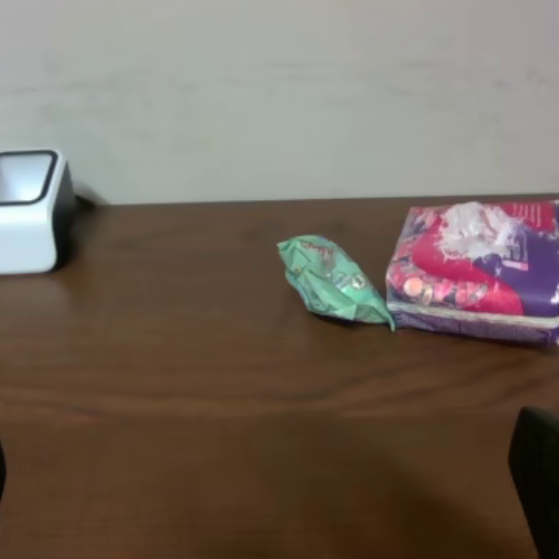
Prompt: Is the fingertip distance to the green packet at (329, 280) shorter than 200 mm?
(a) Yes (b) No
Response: b

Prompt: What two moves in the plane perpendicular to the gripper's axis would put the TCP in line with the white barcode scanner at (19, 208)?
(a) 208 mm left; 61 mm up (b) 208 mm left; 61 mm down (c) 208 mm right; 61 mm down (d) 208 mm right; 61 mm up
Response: b

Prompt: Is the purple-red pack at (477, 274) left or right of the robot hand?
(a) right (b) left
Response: a

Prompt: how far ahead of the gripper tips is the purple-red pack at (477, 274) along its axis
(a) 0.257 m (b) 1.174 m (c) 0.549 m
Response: a

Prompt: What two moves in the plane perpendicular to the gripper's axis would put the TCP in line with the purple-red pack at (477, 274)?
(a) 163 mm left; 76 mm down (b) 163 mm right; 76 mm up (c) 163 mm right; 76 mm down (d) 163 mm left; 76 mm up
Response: c

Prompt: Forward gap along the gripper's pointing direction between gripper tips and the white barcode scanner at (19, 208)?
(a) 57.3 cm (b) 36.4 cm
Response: b

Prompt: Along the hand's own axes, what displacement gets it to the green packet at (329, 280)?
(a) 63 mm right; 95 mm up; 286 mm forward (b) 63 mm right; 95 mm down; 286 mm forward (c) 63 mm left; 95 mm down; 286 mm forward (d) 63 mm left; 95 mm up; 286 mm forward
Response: b

